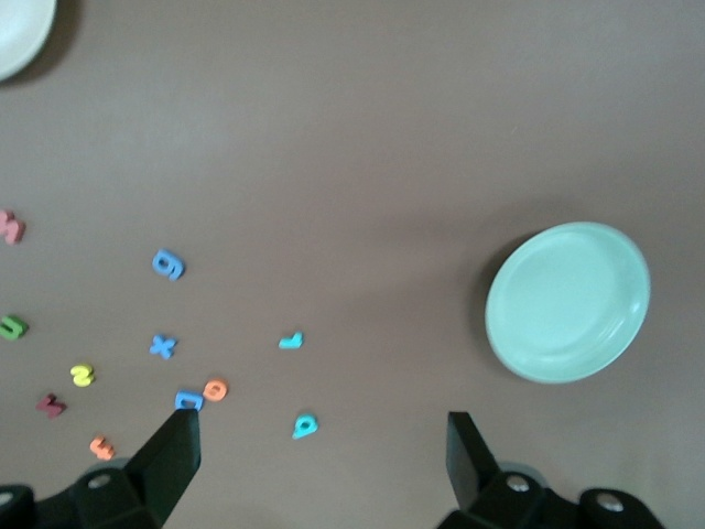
Q: Under 7 in from my fingertips to the blue plate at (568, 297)? Return JSON.
A: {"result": false}
